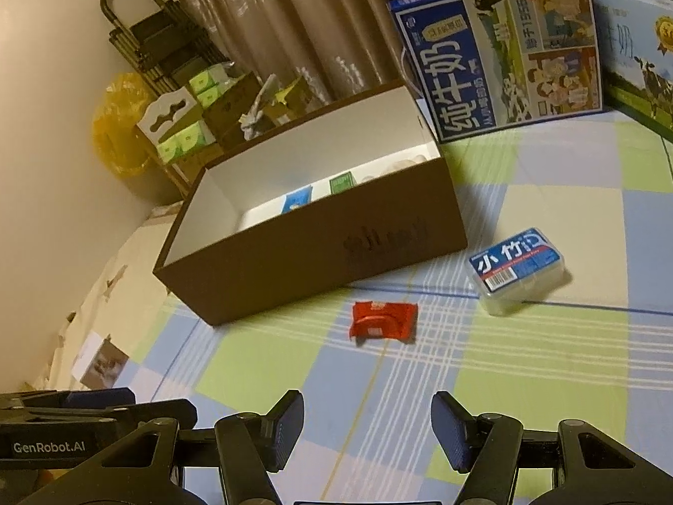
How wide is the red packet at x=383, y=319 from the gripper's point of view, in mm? 34
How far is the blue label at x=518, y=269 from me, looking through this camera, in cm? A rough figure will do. 32
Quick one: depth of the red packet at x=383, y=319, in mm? 358
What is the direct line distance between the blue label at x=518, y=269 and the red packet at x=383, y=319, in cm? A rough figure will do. 13
